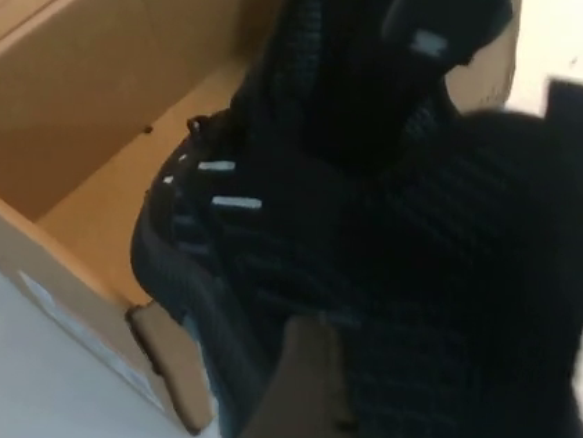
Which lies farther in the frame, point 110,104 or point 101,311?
point 110,104

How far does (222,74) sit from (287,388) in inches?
21.65

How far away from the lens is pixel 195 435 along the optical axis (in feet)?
1.494

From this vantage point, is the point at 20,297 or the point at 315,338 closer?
the point at 315,338

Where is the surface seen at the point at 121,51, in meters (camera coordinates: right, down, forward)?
(-0.111, -0.110, 0.545)

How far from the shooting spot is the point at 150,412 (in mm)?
470

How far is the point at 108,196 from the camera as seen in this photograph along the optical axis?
22.17 inches

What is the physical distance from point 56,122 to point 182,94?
0.352 feet

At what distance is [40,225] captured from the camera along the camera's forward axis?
0.556 meters

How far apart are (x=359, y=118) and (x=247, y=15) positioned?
0.392 metres

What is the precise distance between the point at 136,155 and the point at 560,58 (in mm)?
303

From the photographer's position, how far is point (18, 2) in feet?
2.071

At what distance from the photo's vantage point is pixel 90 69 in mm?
533

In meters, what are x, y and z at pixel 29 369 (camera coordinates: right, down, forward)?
(-0.157, 0.090, 0.498)

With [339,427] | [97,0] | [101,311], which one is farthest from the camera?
[97,0]

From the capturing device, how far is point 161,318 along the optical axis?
0.361 metres

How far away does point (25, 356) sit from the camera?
0.504 meters

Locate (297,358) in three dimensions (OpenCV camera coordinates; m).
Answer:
(0.001, 0.016, 0.097)

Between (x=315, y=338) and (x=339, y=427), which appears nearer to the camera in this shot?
(x=339, y=427)

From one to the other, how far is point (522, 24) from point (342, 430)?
23.39 inches

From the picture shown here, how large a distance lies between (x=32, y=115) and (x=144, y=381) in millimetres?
193

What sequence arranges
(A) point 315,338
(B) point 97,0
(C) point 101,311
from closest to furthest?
(A) point 315,338
(C) point 101,311
(B) point 97,0

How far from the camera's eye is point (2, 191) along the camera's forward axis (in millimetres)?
527
